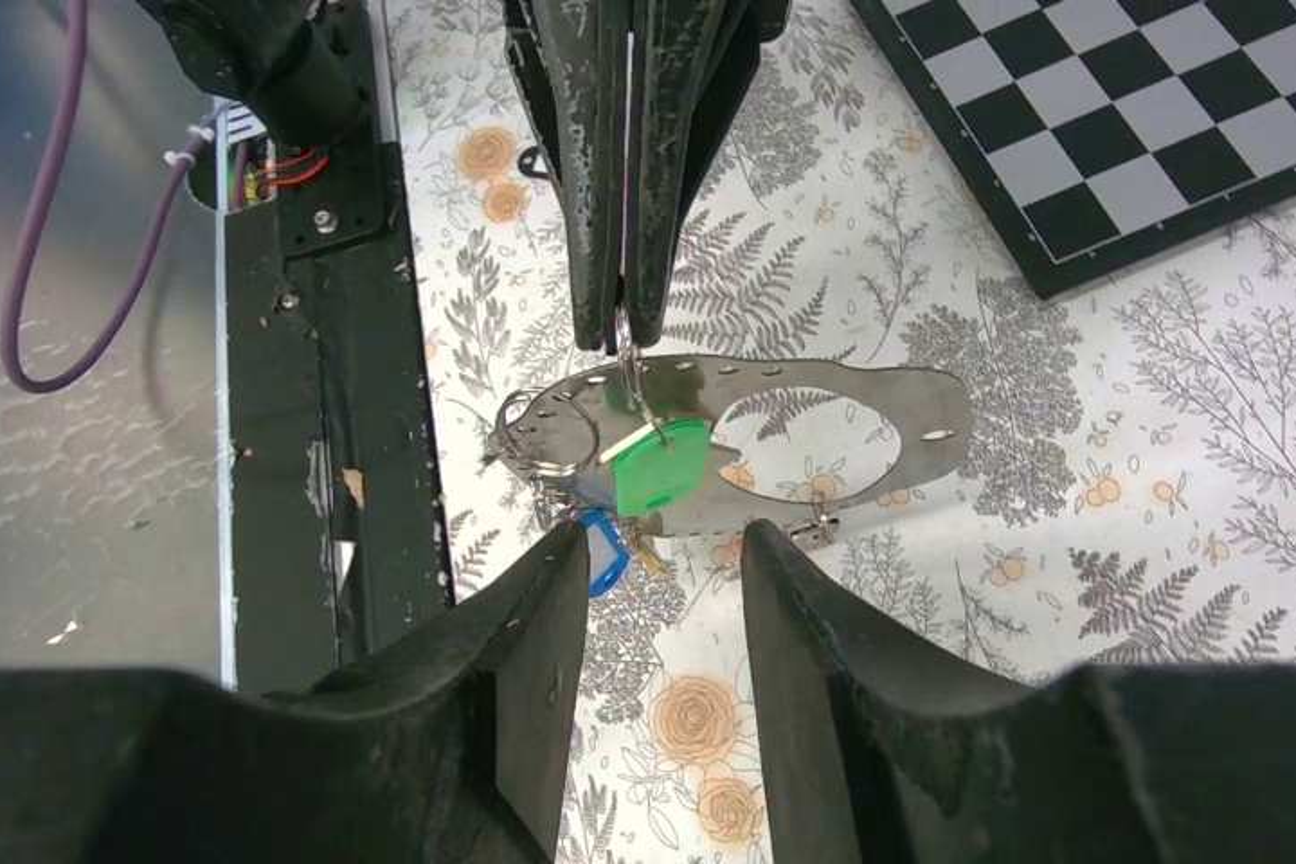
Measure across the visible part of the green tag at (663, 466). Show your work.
Physical size ≈ 2.2 cm
Opposite edges: (616, 490), (708, 444)
Size in pixels = √((708 - 616)² + (490 - 444)²) = 103 px
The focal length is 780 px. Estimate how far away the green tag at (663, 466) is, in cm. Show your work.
Distance = focal length × physical size / size in pixels = 780 × 2.2 / 103 = 16.7 cm
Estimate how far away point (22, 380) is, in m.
0.391
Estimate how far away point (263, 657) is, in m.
0.406
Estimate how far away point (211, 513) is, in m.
0.438
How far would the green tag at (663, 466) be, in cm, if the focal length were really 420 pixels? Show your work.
Distance = focal length × physical size / size in pixels = 420 × 2.2 / 103 = 9.0 cm
